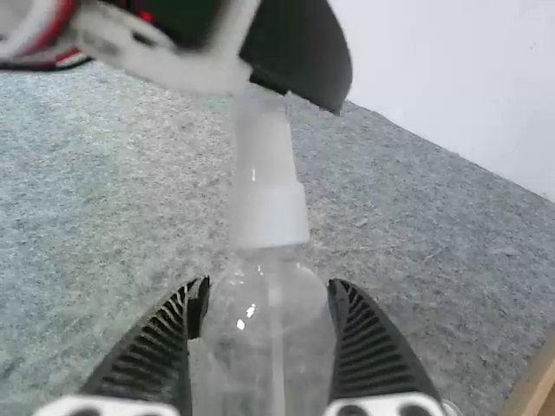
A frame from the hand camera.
Q1. what is distance of the spot at (53,128) to the camera
A1. 362 millimeters

Q2. what is distance of the spot at (465,304) to the camera
A2. 268 millimeters

Q3. what is distance of the spot at (99,194) to the camera
A3. 307 millimeters

Q4. what is distance of the spot at (157,210) to the camera
A4. 299 millimeters

Q5. what is distance of the spot at (173,263) to the camera
A5. 268 millimeters

Q6. what is distance of the spot at (119,236) to the camera
A6. 280 millimeters

